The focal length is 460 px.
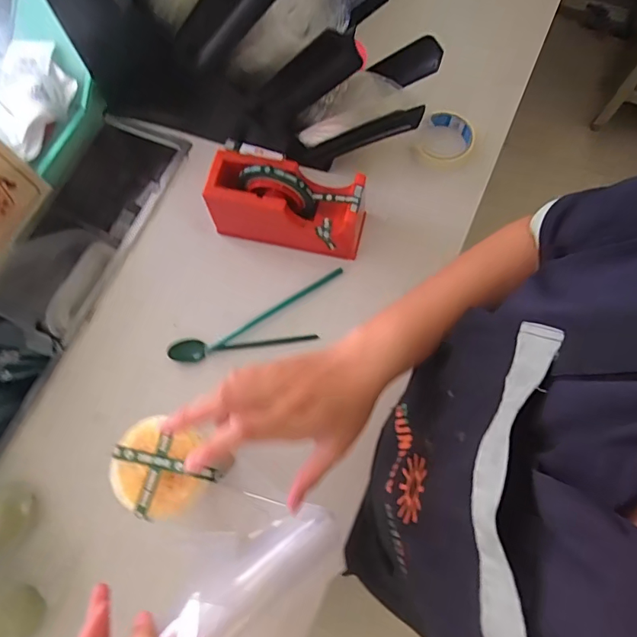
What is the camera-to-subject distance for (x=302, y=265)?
0.67m

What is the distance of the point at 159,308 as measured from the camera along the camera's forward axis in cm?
65.2

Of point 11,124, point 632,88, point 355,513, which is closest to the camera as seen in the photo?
point 355,513

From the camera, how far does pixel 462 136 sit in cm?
71.9

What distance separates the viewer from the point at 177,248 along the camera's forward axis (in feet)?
2.17

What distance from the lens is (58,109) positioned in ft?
2.22

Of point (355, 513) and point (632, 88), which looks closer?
point (355, 513)

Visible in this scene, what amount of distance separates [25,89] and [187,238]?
12.53 inches

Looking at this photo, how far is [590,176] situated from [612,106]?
0.749 feet

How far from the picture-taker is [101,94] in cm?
70.9

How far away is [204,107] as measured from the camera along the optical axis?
2.244ft

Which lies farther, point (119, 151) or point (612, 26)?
point (612, 26)

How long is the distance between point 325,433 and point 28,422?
0.47 metres

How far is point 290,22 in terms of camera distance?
510mm

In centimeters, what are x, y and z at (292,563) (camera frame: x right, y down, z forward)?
(-2.0, 18.4, 34.6)

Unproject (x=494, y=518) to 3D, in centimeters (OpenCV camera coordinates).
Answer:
(9.1, 10.3, 23.8)

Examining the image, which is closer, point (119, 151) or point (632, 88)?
point (119, 151)

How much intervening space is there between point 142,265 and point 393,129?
1.272 feet

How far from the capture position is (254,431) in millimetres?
313

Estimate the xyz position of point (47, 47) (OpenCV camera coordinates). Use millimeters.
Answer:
(-398, -398, 678)

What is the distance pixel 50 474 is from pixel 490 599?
1.809 ft

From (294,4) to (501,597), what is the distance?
0.57 meters

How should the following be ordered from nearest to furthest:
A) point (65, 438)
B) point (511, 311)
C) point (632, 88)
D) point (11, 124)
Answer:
point (511, 311) < point (65, 438) < point (11, 124) < point (632, 88)
